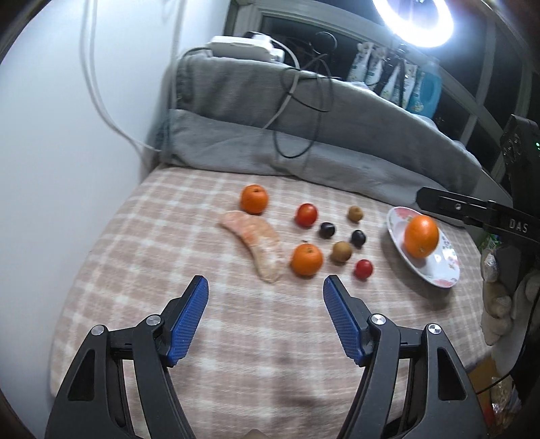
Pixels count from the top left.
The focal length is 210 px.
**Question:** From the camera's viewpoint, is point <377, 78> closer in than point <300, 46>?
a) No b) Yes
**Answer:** a

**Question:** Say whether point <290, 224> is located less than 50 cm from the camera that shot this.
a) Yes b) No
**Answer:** a

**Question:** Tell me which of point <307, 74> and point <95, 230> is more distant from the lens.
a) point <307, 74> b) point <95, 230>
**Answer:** a

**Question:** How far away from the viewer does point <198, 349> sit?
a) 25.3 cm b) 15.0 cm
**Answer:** b

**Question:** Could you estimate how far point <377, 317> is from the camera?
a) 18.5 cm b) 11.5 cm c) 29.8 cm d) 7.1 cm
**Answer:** d

